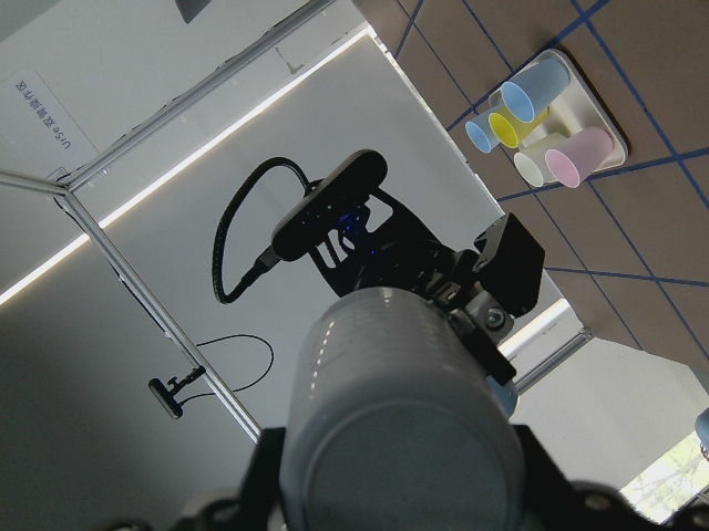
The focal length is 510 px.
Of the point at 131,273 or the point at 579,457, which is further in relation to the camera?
the point at 579,457

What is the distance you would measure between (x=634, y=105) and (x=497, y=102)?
350 mm

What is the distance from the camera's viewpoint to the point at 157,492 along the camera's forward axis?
7.729ft

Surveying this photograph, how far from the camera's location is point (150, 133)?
54.35 inches

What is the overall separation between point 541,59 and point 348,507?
849mm

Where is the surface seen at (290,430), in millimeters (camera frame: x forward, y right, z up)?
(139, -18, -44)

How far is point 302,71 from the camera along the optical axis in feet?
7.488

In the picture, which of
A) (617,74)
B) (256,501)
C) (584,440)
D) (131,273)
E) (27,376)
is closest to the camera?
(256,501)

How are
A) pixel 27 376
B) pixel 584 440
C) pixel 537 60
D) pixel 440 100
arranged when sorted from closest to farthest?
pixel 537 60, pixel 440 100, pixel 27 376, pixel 584 440

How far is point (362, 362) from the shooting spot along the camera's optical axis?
0.141 meters

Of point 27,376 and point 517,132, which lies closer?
point 517,132

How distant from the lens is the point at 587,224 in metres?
1.074

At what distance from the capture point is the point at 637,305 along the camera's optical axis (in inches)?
44.01

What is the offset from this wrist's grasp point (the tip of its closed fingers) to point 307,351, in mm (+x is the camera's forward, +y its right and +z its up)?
(19, -29, 29)

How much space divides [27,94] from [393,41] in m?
1.877

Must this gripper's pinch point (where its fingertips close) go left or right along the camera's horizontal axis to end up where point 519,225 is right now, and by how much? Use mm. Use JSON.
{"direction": "right", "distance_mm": 80}

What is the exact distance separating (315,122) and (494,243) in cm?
214.0

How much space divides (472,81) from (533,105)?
32.1 cm

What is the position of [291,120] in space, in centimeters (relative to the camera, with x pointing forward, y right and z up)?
(229.8, -28.6, 66.0)

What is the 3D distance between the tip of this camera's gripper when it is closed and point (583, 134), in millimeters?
804

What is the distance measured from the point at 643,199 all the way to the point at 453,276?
0.726 meters

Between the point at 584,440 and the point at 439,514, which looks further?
the point at 584,440

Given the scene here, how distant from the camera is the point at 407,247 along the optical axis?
1.060 feet

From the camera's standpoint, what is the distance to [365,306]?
0.595 ft

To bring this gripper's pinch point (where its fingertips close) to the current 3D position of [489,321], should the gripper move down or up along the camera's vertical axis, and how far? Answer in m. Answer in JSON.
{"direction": "up", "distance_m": 0.031}

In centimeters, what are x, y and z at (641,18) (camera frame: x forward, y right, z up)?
(62.3, 34.8, 30.4)

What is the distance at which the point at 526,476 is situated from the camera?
0.126m
